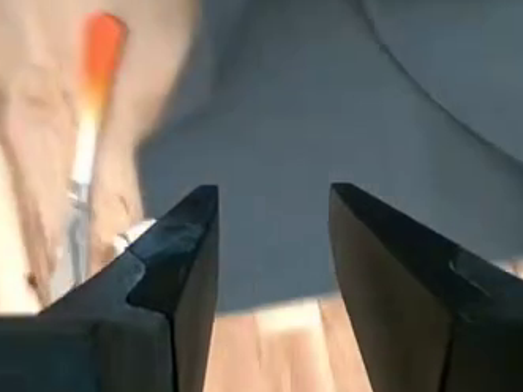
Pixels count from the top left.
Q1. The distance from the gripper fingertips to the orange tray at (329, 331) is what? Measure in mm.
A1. No orange tray visible

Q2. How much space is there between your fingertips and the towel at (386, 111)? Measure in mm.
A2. 221

